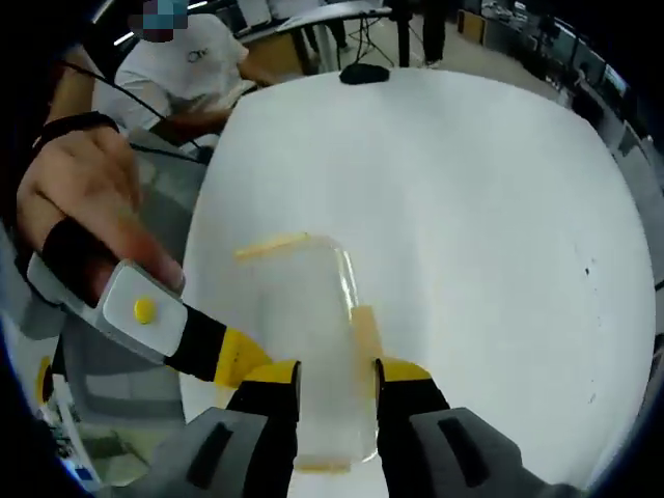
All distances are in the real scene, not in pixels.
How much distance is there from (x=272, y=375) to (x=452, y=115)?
0.405 metres

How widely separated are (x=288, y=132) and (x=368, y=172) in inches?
6.14

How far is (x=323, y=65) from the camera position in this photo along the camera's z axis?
125.2 centimetres

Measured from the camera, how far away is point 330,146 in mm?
276

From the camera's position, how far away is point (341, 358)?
190mm

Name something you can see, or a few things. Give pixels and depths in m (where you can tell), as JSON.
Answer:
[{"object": "white shirt", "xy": [198, 73]}, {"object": "container", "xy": [311, 332], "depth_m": 0.202}]

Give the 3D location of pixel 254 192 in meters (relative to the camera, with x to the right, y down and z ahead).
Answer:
(-0.105, -0.084, 0.271)

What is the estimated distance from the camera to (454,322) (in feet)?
0.595

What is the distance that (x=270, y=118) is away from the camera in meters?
0.328

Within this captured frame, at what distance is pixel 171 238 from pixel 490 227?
1.398 ft

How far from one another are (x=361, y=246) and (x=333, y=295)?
5.6cm

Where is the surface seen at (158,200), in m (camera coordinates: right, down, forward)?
(-0.267, -0.083, 0.248)

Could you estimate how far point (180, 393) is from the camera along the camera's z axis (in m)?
0.209

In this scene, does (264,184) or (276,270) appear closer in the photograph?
(276,270)

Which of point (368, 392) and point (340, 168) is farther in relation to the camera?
point (340, 168)

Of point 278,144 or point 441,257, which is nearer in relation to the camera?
point 441,257

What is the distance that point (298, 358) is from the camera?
0.196 meters

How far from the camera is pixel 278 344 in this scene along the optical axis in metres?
0.203
